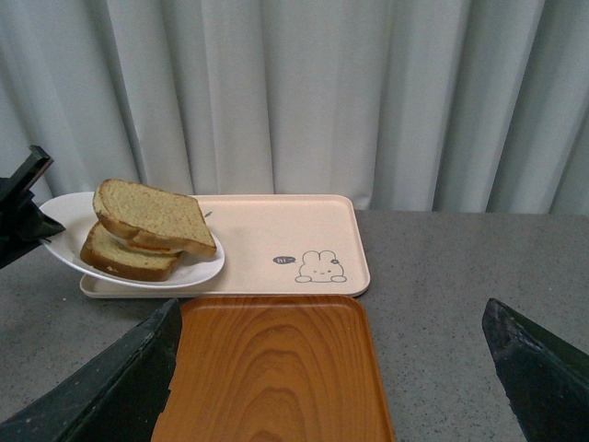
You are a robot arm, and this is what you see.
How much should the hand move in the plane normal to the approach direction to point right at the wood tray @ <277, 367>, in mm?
Left: 26 millimeters / down: 241 millimeters
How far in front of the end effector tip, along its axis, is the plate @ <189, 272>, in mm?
~297 millimeters
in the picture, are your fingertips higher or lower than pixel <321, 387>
Higher
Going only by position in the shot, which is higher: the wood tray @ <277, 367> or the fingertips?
The fingertips
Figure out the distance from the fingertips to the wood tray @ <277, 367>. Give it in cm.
~29.7 centimeters
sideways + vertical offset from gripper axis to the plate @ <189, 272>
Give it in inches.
Left: 5.7 inches / down: 8.5 inches
